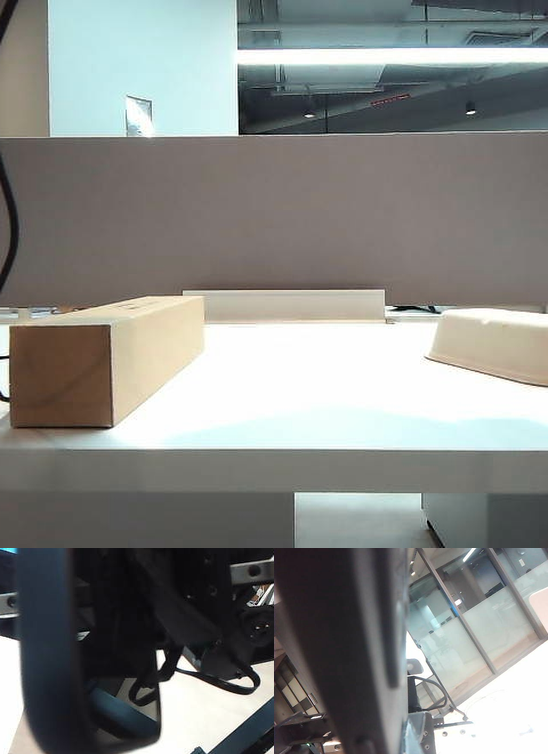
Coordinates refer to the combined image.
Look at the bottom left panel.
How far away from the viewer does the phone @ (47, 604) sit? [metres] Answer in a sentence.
Along the camera's viewing axis, the phone @ (47, 604) is 0.067 m out.
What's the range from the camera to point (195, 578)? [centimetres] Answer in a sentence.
Point (195, 578) lies at roughly 18.1 cm from the camera.
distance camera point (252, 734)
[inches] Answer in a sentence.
In camera coordinates, point (252, 734) has a depth of 21.9 in.
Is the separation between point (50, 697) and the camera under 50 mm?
Nope
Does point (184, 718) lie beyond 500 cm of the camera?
Nope
